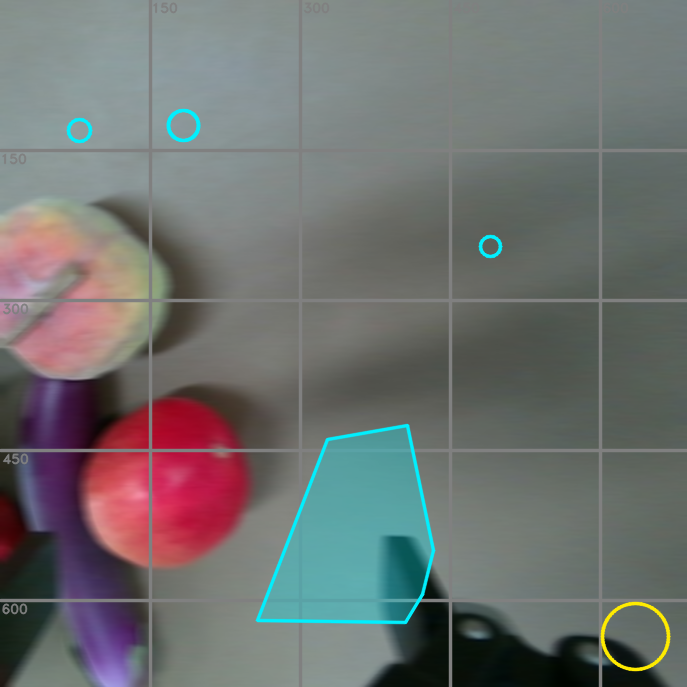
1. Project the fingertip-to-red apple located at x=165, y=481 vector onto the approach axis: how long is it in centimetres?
7.3
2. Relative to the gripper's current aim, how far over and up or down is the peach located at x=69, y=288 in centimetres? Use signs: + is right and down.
(-6.3, -7.6)
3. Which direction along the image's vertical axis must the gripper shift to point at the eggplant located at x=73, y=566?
down
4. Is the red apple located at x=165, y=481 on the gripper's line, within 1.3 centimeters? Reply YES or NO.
NO.
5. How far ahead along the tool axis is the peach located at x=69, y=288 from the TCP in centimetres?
5.9
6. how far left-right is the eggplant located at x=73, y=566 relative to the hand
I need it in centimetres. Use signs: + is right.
-8.8
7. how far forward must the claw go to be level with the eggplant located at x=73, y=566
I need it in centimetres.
12.0
